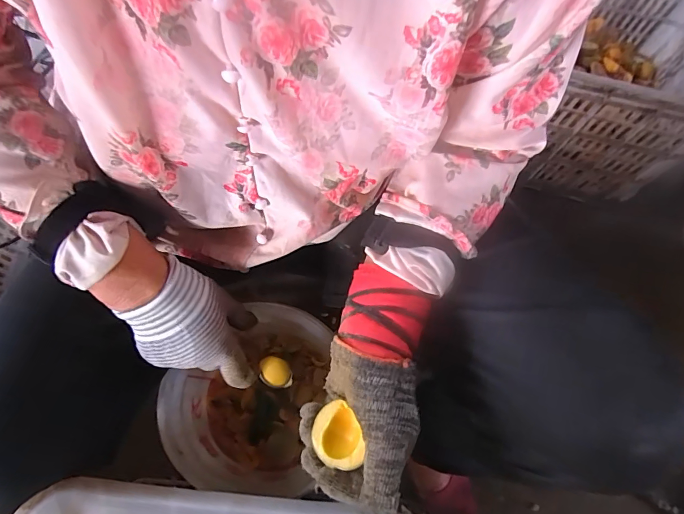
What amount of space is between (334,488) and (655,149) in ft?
2.469

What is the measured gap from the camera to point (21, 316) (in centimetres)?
39.5

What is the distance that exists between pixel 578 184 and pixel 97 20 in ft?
2.919

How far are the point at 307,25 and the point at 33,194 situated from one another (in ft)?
0.727

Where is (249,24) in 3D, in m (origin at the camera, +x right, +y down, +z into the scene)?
(-0.048, -0.118, 0.206)

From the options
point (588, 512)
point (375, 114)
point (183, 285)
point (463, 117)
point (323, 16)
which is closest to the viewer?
point (323, 16)

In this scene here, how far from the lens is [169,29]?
0.194 metres

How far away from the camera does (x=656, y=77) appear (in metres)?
0.861

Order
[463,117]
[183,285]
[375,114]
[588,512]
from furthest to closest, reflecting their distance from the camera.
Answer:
[588,512] > [183,285] > [463,117] > [375,114]

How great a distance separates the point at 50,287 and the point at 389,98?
409 millimetres

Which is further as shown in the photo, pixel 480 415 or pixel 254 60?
pixel 480 415

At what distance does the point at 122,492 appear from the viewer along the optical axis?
359 millimetres

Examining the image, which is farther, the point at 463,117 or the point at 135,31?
the point at 463,117

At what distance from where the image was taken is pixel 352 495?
301mm

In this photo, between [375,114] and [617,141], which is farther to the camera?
[617,141]

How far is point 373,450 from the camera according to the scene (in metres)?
0.285

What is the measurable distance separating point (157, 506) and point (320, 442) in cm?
18.1

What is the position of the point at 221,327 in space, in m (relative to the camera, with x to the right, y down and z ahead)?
(-0.108, 0.063, 0.353)

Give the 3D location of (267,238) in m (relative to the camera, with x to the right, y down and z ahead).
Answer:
(-0.068, -0.016, 0.363)

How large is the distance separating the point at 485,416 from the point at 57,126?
405mm

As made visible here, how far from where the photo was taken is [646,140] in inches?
27.52

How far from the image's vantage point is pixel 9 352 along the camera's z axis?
0.389 m

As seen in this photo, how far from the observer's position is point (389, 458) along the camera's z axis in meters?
0.283
